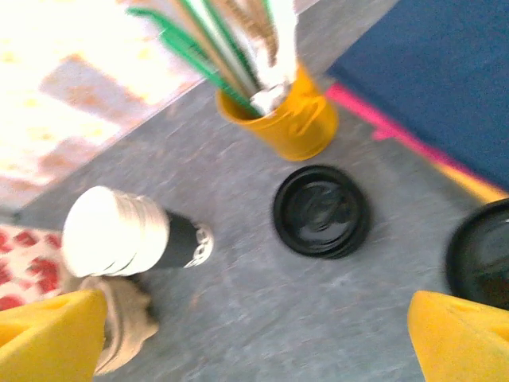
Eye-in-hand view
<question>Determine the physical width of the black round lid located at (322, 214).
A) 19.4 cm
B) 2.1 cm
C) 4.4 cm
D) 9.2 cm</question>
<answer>D)</answer>
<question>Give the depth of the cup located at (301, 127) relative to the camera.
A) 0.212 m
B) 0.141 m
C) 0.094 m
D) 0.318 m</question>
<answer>D)</answer>
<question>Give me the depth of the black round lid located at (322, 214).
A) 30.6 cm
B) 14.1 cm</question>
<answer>A)</answer>
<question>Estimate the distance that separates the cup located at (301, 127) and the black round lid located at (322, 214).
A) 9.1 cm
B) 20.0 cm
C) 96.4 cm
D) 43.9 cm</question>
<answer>A)</answer>
